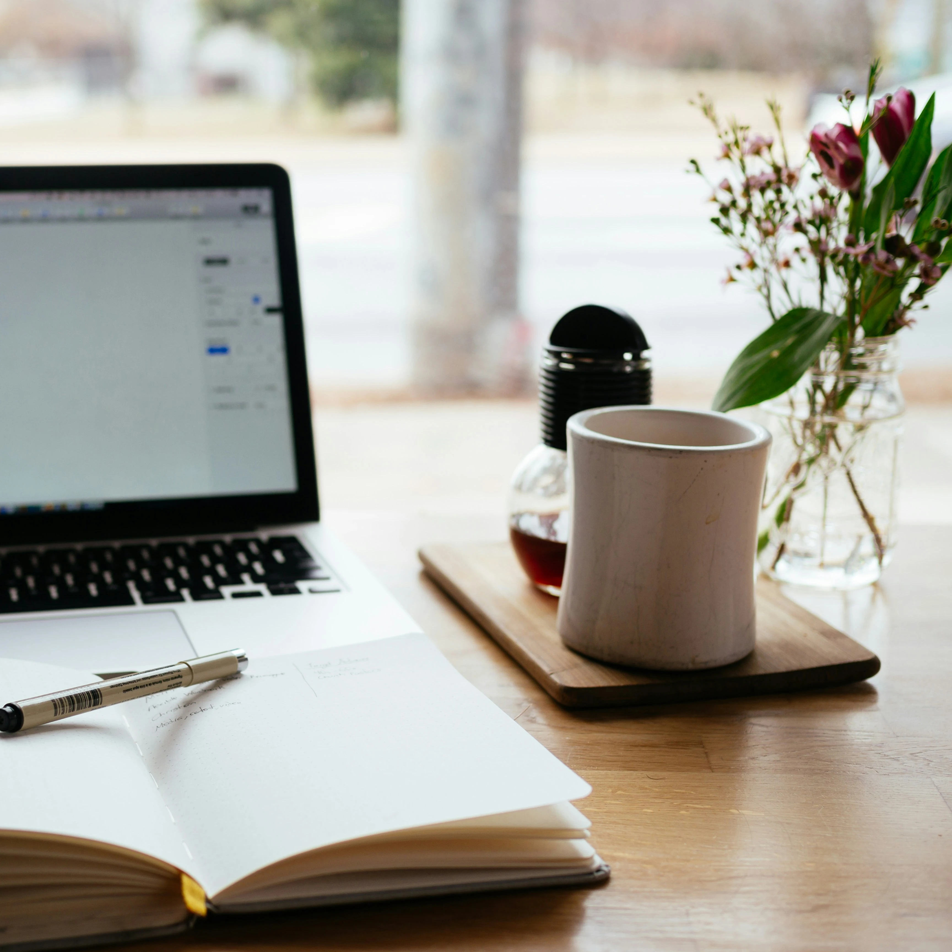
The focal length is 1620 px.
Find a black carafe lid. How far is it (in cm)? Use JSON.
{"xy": [590, 367], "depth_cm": 72.1}
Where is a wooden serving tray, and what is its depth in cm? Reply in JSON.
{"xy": [603, 684], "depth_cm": 65.0}
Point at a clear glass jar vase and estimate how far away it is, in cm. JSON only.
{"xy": [834, 469], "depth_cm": 76.6}
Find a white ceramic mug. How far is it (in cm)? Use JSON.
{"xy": [663, 536], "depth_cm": 63.9}
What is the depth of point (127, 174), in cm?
80.0
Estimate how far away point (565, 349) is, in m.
0.726
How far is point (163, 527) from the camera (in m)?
0.803
